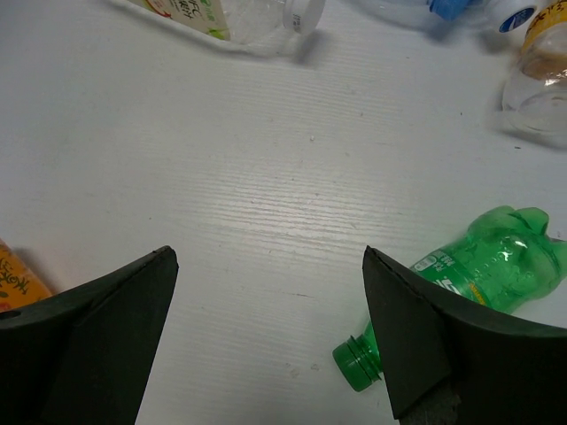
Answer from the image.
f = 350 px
Prompt: Suppose the robot picks up the green bottle @ (505, 265), then the orange bottle @ (22, 289). Which way does its hand move between the picks, right or left?
[A] right
[B] left
Response: B

Prompt: Sweeping the blue label @ (518, 18) closer to the orange bottle @ (22, 289): fingers go on which side of the blue label @ (518, 18), right or left, in the camera view?
[A] left
[B] right
Response: B

Prompt: If you covered the half of the photo that doesn't show the blue label @ (518, 18), which half would stay visible, left or right?
[A] left
[B] right
Response: B

